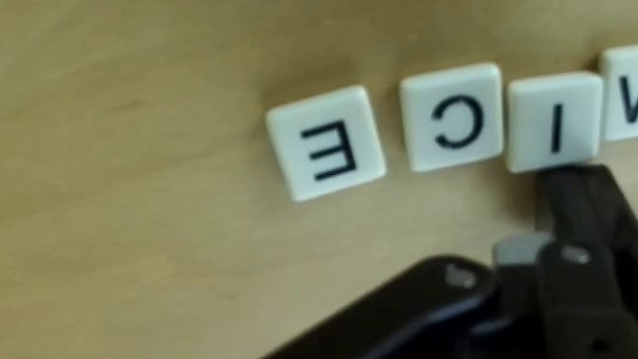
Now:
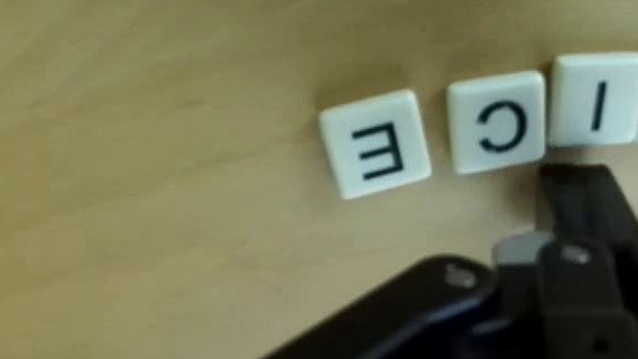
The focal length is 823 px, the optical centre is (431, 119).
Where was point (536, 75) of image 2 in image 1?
[492, 68]
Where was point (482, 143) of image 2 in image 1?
[438, 139]
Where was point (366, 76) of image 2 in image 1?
[315, 72]
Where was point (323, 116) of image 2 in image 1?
[270, 115]
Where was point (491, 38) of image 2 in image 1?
[445, 29]
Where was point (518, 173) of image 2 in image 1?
[481, 170]
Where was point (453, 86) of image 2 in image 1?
[406, 81]
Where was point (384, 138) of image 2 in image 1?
[334, 137]
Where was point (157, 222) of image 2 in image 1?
[100, 230]
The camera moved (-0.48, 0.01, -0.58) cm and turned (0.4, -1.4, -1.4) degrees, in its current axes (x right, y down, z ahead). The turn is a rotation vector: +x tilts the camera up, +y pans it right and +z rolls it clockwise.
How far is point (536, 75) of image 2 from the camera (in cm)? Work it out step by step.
In image 1: (492, 68)
Lens distortion: small
Corrected for the turn = (492, 68) rotated by (-0.4, 1.4, 1.4) degrees = (513, 75)
Parallax in x = 513 - 536 = -23 px
Pixels from centre = 513 - 431 = 82 px
Depth = (focal length · move right - pixels from centre · move ahead) / parallax = (823 · (-0.48) - 82 · (-0.58)) / (-23) = (-395.04 - (-47.56)) / (-23) = -347.48 / (-23) = 15.1 cm
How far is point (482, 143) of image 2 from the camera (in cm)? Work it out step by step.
In image 1: (438, 139)
Lens distortion: small
Corrected for the turn = (438, 139) rotated by (-0.4, 1.4, 1.4) degrees = (458, 145)
Parallax in x = 458 - 482 = -24 px
Pixels from centre = 458 - 431 = 27 px
Depth = (focal length · move right - pixels from centre · move ahead) / parallax = (823 · (-0.48) - 27 · (-0.58)) / (-24) = (-395.04 - (-15.66)) / (-24) = -379.38 / (-24) = 15.8 cm
